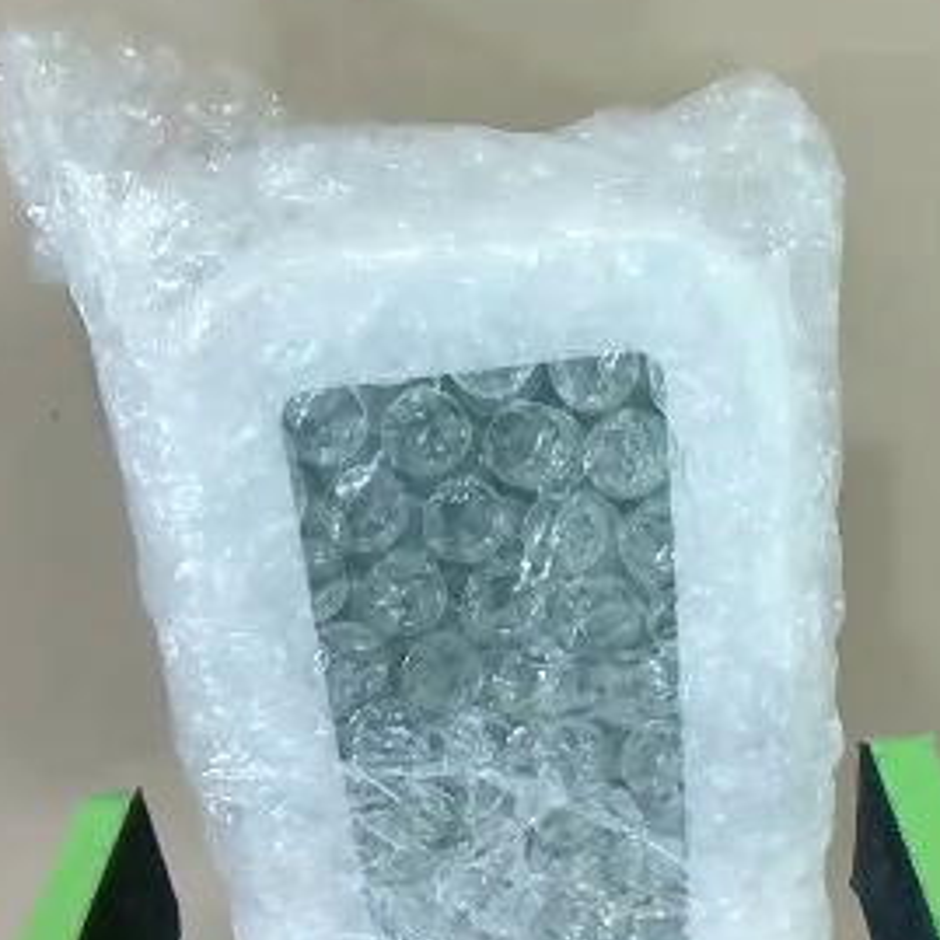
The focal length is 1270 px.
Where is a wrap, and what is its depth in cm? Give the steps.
Pixel: (490, 704)
Edge pixels: (152, 622), (836, 622)
Apparent span = 836 - 152 = 684 px
Physical span ≈ 7.9 cm
Depth = focal length * physical span / apparent span = 1270 * 7.9 / 684 = 14.7 cm
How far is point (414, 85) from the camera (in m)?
0.17
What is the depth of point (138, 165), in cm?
12.8
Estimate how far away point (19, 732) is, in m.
0.20
